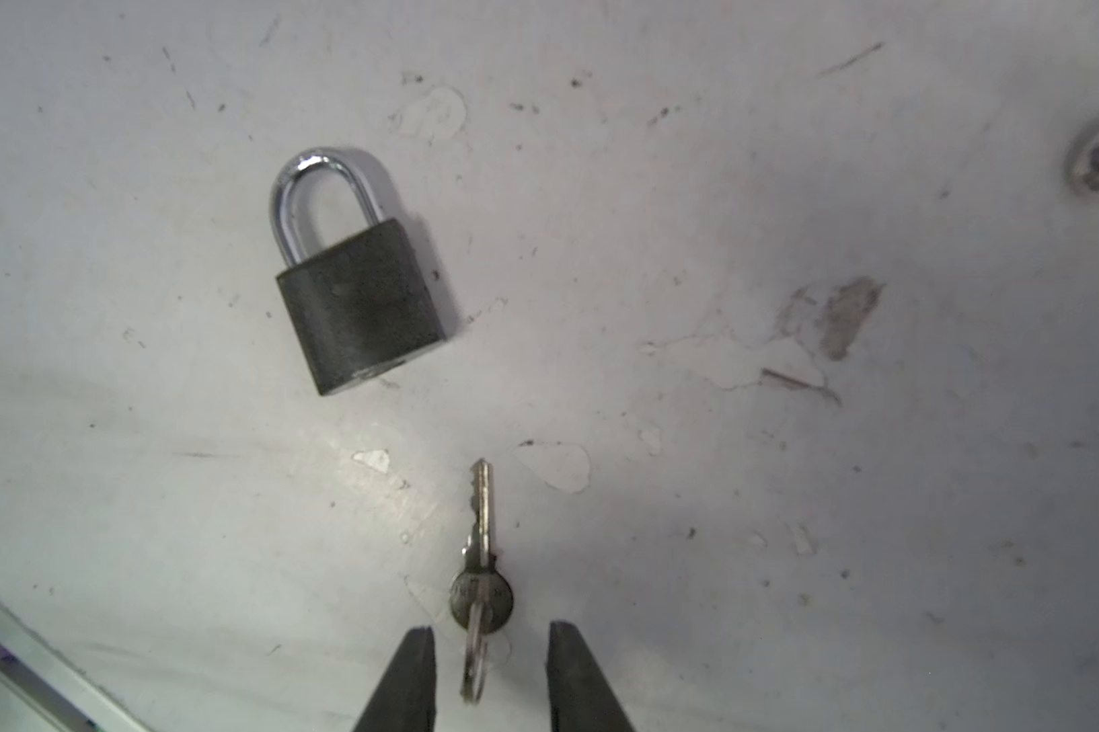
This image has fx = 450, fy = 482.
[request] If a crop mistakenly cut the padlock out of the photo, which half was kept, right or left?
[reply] right
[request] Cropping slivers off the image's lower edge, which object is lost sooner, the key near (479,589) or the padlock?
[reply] the key
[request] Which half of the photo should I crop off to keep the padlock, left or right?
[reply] right
